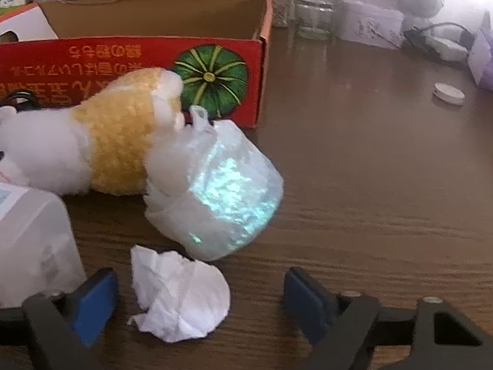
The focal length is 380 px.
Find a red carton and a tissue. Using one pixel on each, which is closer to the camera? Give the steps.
Red carton: at (62, 50), depth ≈ 25.5 cm
Tissue: at (185, 297), depth ≈ 13.9 cm
Compare the depths: 13.9 < 25.5
Answer: tissue
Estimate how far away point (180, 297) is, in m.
0.138
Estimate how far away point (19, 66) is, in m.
0.265
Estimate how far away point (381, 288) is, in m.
0.164
